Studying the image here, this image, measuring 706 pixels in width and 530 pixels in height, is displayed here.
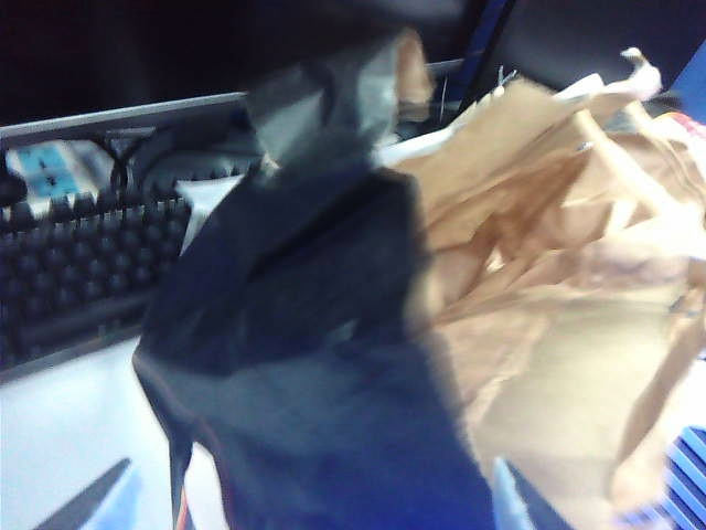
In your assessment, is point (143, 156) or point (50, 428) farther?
point (143, 156)

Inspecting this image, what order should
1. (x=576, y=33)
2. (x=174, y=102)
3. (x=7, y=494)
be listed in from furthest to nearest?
(x=576, y=33) > (x=174, y=102) > (x=7, y=494)

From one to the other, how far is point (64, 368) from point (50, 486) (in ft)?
0.290

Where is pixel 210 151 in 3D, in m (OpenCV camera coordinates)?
(-0.166, -0.125, 0.547)

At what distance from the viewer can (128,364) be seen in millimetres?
397

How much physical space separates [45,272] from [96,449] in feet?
0.465

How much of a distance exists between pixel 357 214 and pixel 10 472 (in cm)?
32.5

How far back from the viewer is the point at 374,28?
51.1 centimetres

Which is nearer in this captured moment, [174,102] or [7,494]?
[7,494]

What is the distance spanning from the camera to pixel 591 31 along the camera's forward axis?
2.108ft

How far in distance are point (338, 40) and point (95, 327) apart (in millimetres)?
338

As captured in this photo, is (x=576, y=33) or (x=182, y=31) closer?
(x=182, y=31)

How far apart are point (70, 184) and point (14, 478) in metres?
0.262

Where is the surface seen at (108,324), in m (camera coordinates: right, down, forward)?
(-0.196, 0.044, 0.388)

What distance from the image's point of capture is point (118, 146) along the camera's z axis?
52.9 cm

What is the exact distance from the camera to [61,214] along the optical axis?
422 mm

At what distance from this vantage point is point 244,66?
430mm

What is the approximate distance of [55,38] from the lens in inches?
12.40

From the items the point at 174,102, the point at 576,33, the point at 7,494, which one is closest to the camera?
the point at 7,494

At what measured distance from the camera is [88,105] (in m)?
0.358

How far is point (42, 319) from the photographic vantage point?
36.4 cm

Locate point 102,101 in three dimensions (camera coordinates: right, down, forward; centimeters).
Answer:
(-18.8, -11.9, 36.4)

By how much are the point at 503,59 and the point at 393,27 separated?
0.602 ft
